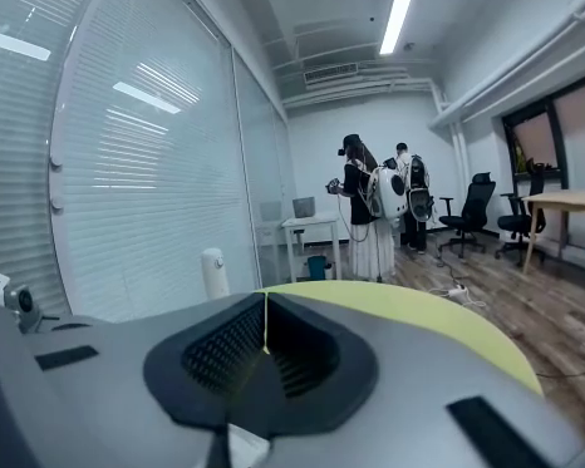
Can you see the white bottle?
yes

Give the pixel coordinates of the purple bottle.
not in the image

